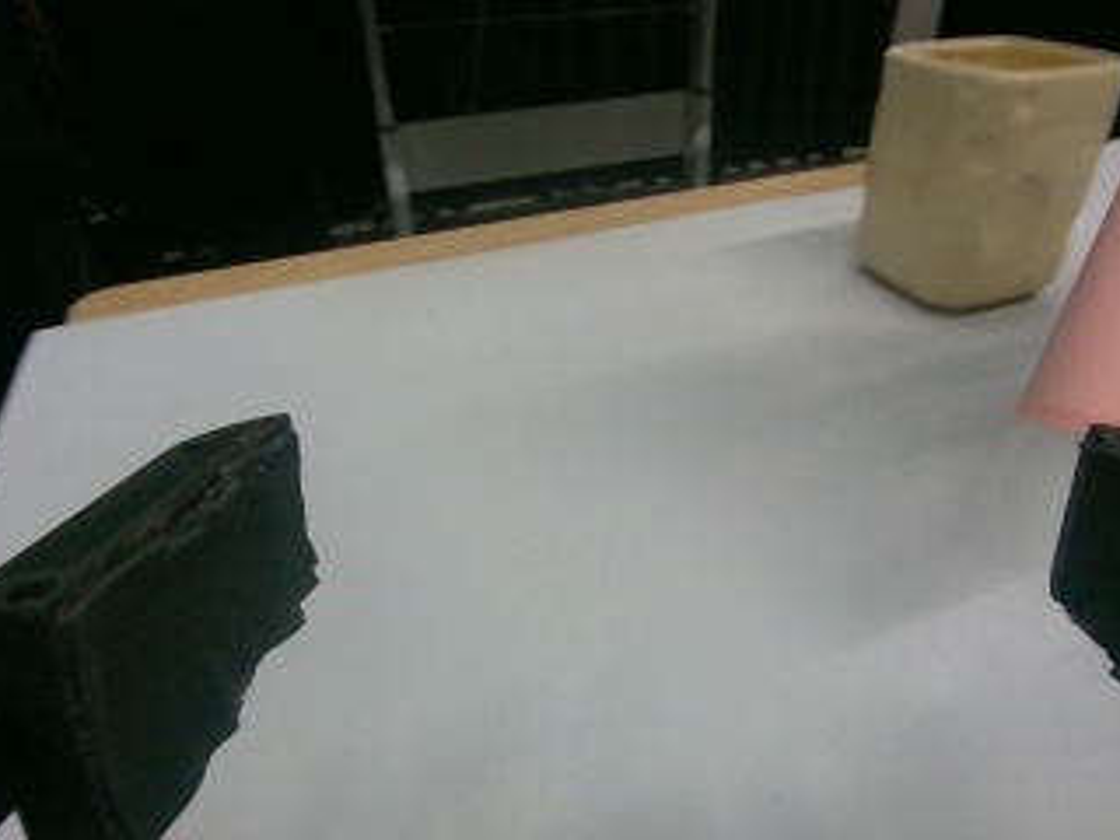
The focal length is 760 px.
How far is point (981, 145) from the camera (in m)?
0.326
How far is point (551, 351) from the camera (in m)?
0.351
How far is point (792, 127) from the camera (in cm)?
219.5
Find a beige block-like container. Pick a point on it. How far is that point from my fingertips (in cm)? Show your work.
Where the fingertips would meet: at (673, 471), depth ≈ 11.4 cm
Beige block-like container: at (999, 106), depth ≈ 31.6 cm
Forward = object depth − fingertip depth = 31.6 − 11.4 = 20.2 cm
Right of the fingertips ≈ 15.4 cm
Down from the fingertips ≈ -13.9 cm
Distance = √(forward² + right² + down²) = √(20.2² + 15.4² + (-13.9)²) = 29.0 cm
